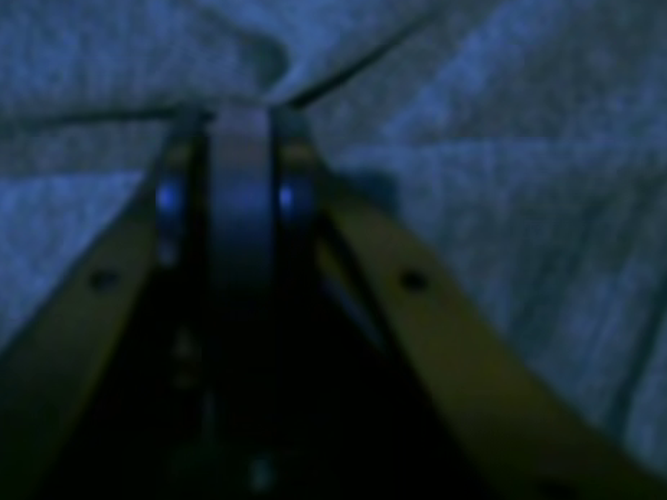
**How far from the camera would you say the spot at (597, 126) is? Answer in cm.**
13.4 cm

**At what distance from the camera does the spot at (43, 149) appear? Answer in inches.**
4.8 in

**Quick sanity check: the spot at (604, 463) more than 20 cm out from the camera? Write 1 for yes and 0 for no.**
0

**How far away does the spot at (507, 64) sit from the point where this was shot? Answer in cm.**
12.8 cm

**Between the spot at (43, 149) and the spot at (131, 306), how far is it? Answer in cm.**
5.6 cm

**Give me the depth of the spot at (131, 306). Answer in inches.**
3.1 in

